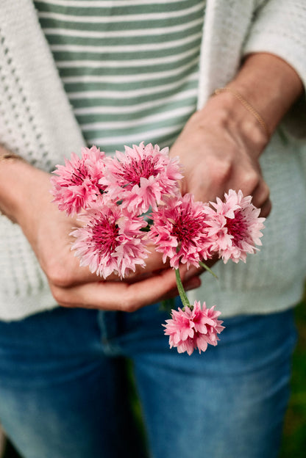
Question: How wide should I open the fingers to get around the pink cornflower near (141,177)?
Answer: Just about 4.6 centimeters.

